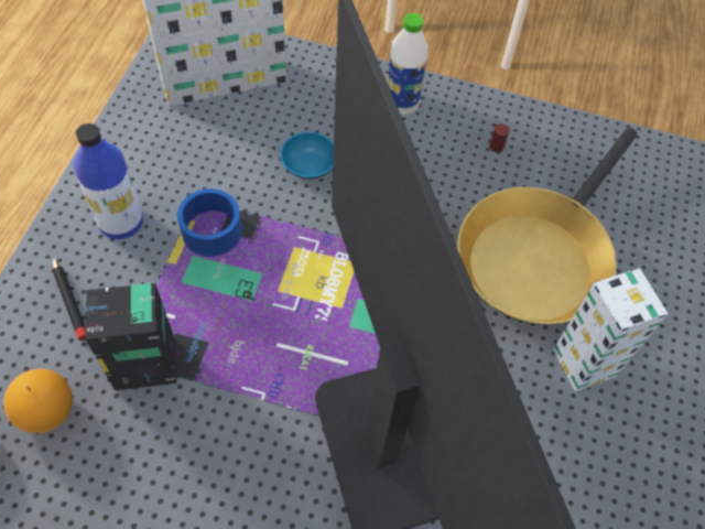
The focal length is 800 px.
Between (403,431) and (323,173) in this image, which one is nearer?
(403,431)

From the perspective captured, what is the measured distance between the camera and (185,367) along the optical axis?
1.11 m

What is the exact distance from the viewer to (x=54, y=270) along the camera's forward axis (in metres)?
1.17

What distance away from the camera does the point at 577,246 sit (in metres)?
1.24

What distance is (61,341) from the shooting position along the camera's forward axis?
1.13 meters

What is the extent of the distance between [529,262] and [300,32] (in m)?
1.50

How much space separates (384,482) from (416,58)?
2.141ft

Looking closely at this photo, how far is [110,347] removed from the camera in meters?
0.98

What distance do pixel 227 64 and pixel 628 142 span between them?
666mm

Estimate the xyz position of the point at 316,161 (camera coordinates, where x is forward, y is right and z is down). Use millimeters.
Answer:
(1305, -58, -169)

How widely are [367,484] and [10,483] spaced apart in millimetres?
454

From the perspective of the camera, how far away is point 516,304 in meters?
1.18

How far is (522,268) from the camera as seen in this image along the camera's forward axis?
1.22 m

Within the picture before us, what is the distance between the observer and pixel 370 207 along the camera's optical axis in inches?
33.61

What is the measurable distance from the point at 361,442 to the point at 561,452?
0.894ft

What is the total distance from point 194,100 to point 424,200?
815 mm

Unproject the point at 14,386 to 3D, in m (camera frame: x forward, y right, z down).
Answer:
(1.019, -0.425, 0.153)

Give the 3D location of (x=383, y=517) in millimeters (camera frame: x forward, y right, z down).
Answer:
(1010, 40, 321)

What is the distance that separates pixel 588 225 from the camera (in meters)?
1.23
